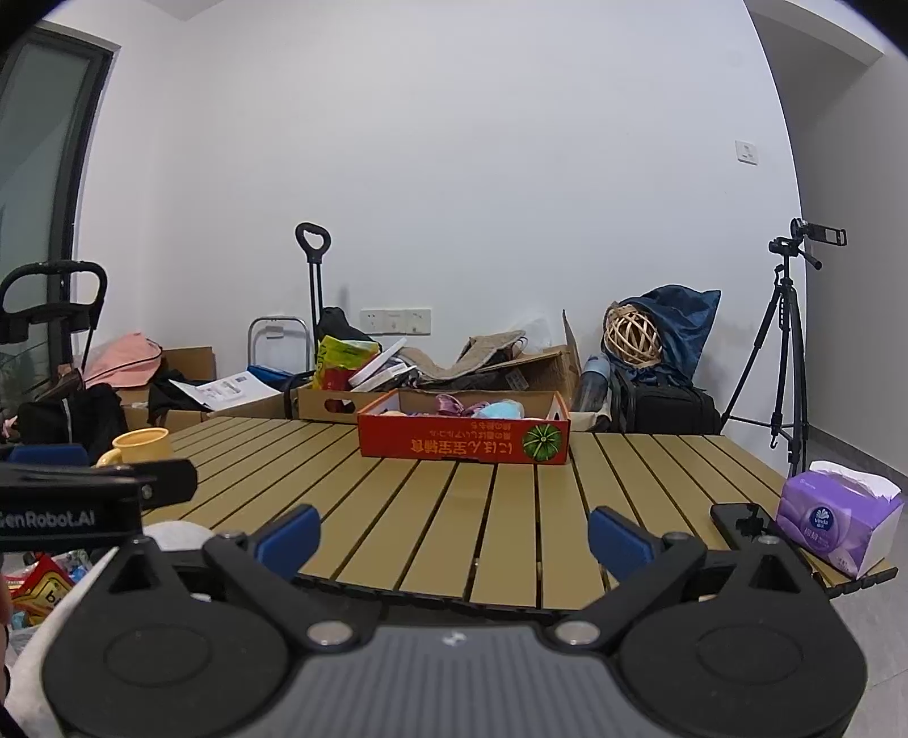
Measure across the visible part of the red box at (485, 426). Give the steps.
Real span ≈ 31.4 cm
Edge pixels: (357, 425), (569, 428)
Span in the image = √((569 - 357)² + (428 - 425)²) = 212 px
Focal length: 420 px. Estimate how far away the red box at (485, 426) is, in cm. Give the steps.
Distance = focal length · real span / span in the image = 420 · 31.4 / 212 = 62.2 cm
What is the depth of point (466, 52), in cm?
113.6
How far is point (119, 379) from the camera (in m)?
1.266
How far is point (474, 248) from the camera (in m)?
1.300
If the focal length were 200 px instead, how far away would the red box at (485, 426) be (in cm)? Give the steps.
Distance = focal length · real span / span in the image = 200 · 31.4 / 212 = 29.6 cm
